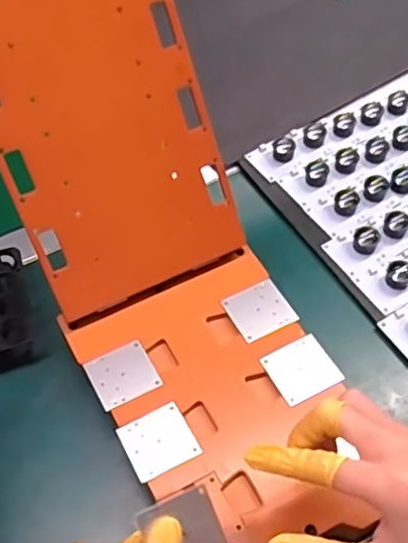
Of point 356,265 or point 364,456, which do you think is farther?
point 356,265

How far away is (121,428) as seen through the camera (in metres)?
0.438

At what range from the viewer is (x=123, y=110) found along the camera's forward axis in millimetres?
461

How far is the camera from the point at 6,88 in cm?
42.9

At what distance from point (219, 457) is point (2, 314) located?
21.0cm

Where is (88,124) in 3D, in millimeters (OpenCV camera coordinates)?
(-83, -104, 455)

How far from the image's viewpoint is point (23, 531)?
17.25 inches

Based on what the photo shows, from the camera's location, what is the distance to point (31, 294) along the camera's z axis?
1.682 ft

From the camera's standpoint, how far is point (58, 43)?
1.426 feet

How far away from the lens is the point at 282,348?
475mm

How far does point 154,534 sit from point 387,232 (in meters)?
0.341

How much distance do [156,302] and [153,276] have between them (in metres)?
0.023

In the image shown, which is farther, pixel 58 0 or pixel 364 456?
pixel 58 0

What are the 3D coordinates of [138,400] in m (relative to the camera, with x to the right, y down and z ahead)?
(-0.048, 0.095, 0.451)

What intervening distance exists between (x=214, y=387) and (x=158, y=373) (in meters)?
0.043

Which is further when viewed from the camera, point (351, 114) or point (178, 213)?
point (351, 114)

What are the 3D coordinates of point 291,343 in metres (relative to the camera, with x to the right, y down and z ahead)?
(0.067, 0.055, 0.477)

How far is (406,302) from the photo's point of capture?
0.529 meters

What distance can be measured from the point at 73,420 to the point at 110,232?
6.10 inches

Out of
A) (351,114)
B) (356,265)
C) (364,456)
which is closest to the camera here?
(364,456)

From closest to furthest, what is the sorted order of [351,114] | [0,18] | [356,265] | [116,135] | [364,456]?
[364,456]
[0,18]
[116,135]
[356,265]
[351,114]

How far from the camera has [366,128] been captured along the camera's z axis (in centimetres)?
64.6

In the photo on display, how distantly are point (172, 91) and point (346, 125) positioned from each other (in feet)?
0.783
